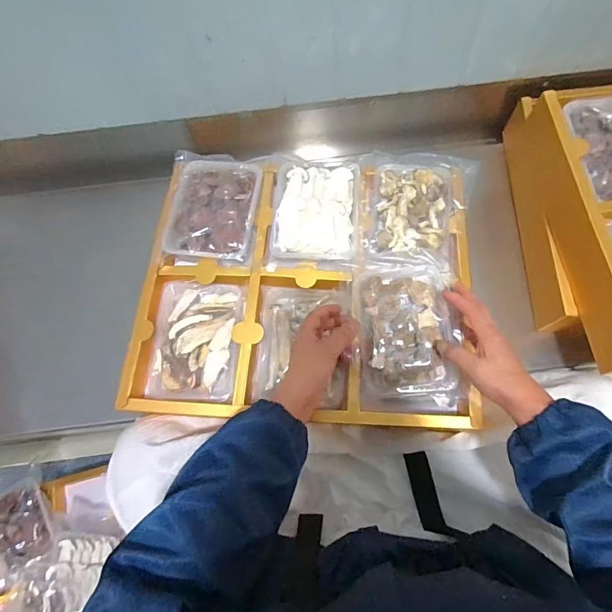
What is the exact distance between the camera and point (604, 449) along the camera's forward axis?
0.31 m

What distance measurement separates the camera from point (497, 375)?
14.61 inches

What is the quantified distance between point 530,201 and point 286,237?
0.38 meters

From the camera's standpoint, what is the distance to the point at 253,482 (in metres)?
0.35

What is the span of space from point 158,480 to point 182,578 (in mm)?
191

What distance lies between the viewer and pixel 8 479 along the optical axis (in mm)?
831

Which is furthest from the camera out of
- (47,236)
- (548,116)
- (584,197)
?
(47,236)

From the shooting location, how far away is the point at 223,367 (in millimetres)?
510

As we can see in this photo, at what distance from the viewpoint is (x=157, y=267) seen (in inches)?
21.50

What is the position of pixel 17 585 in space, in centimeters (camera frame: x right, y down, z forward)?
(-53.1, 51.8, 73.0)

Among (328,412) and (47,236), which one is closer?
(328,412)

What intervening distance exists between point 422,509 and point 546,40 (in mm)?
708

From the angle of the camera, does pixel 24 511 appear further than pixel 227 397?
Yes

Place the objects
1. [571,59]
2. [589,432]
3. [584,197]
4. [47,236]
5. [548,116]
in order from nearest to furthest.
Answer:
[589,432], [584,197], [548,116], [571,59], [47,236]

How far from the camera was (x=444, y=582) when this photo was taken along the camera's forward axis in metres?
0.26

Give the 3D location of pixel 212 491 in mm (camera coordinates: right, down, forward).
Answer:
(-83, 166, 344)

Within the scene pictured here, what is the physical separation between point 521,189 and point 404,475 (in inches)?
19.00

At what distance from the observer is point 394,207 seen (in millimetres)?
535

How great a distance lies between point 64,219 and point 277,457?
0.73 metres

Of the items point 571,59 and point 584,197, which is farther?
point 571,59

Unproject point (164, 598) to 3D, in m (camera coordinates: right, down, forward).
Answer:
(-0.102, 0.214, 0.283)

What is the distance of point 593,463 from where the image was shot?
12.51 inches

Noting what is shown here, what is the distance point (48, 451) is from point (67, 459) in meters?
0.05
